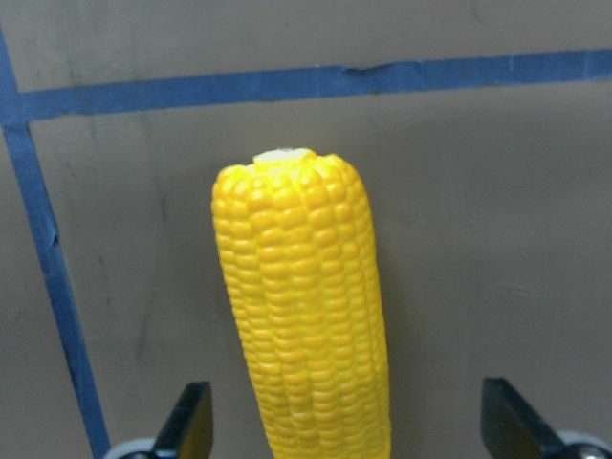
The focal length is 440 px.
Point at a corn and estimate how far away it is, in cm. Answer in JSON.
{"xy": [292, 219], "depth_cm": 12.0}
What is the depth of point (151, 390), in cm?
19.4
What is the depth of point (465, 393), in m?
0.188
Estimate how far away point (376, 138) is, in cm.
15.8
